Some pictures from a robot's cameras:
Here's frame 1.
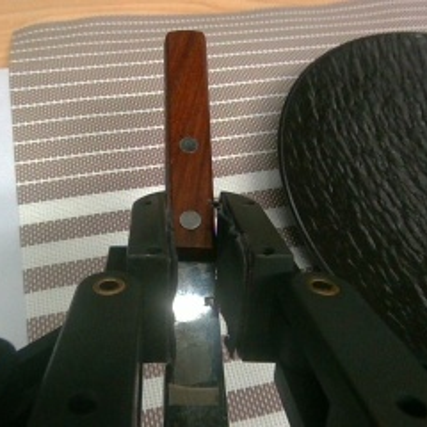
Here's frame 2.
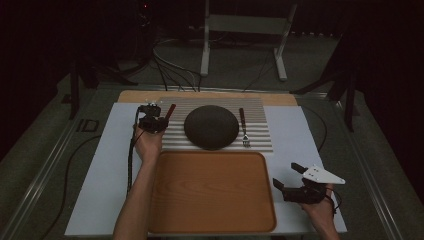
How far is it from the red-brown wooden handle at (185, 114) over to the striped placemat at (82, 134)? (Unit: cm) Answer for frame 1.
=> Approximately 11.1cm
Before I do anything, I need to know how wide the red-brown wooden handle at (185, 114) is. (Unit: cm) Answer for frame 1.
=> Approximately 1.3cm
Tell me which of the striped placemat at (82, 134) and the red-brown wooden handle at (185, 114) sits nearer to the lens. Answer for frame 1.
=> The red-brown wooden handle
